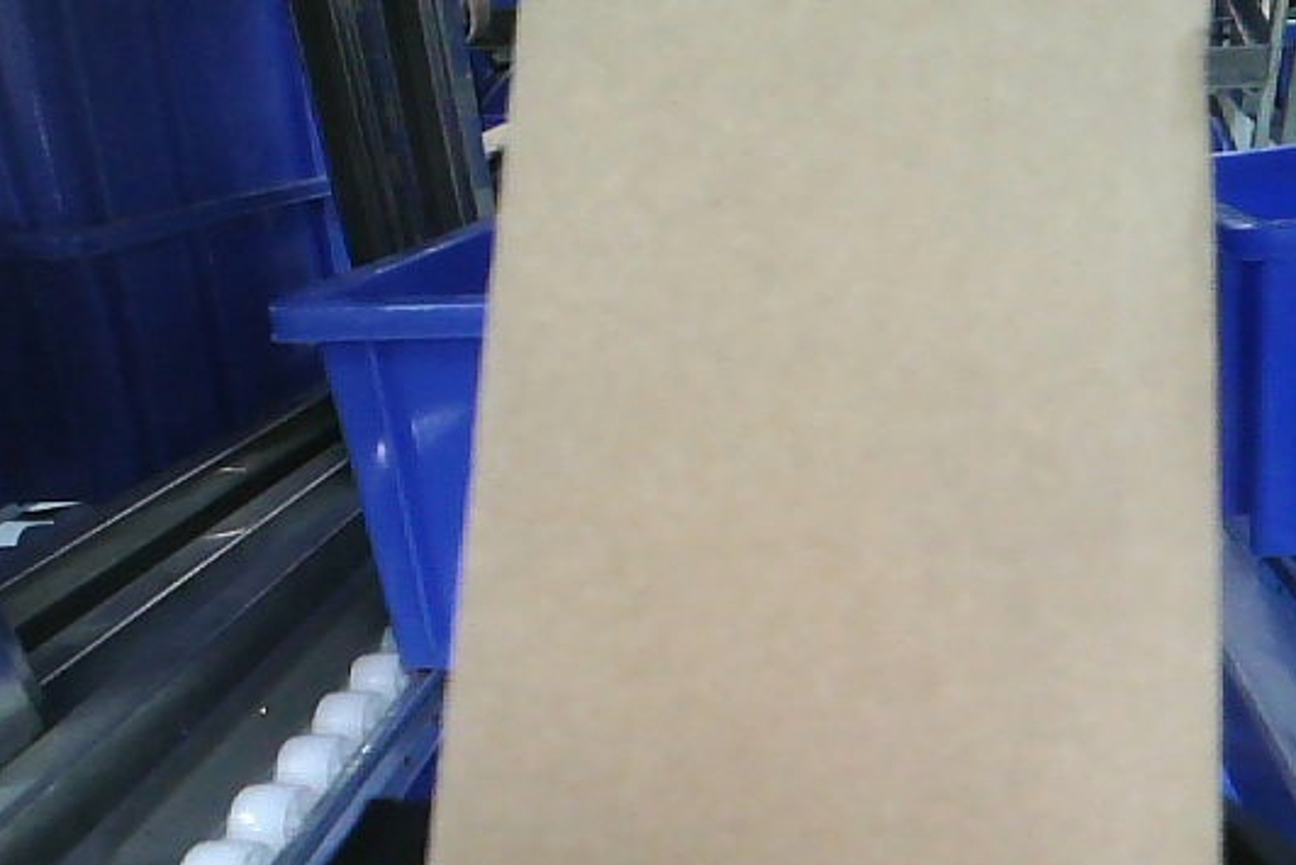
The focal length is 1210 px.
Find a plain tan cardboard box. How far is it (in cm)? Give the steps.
Pixel: (839, 561)
Edge pixels: (464, 584), (1219, 584)
Span in pixels = 1219 - 464 = 755 px
Actual span ≈ 5.1 cm
Distance = focal length · actual span / span in pixels = 1210 · 5.1 / 755 = 8.2 cm
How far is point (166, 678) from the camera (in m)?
0.532
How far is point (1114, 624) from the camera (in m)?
0.080
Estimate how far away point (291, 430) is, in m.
0.833
